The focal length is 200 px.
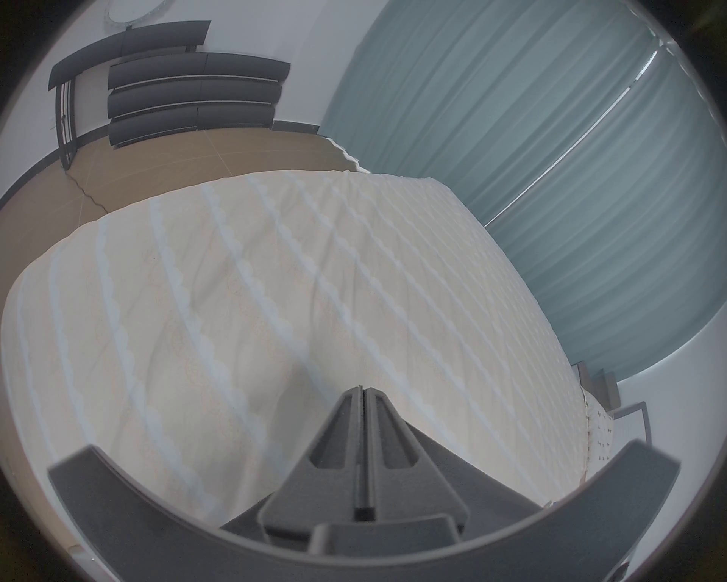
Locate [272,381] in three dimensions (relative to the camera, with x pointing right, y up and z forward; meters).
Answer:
(-0.083, -0.083, 0.163)

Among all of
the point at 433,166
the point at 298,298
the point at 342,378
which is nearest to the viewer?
the point at 342,378

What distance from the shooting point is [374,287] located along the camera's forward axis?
28.5 centimetres

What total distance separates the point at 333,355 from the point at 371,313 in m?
0.08

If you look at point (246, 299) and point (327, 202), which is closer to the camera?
point (246, 299)

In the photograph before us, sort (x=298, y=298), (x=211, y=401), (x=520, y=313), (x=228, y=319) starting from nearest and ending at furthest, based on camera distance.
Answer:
(x=211, y=401) < (x=228, y=319) < (x=298, y=298) < (x=520, y=313)

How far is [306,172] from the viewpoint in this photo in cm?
35.0

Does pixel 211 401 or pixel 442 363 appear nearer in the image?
pixel 211 401

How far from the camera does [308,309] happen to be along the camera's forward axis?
217 mm

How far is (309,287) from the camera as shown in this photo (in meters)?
0.23

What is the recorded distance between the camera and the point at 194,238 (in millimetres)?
181

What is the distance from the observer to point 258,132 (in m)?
1.16

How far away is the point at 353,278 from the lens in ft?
0.90

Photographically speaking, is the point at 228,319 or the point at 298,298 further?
the point at 298,298

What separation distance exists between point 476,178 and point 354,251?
1.21 m

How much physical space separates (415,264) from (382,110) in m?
1.54

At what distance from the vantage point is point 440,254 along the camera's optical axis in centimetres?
44.3

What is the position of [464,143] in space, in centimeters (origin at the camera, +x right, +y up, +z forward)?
(63.8, 92.6, 96.7)

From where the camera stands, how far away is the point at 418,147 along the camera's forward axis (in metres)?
1.16

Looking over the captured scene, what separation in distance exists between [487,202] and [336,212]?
116.4cm

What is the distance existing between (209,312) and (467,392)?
36.3 centimetres

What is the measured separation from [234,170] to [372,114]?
1.13m

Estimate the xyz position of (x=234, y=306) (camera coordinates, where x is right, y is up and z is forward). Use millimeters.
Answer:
(-130, -16, 178)
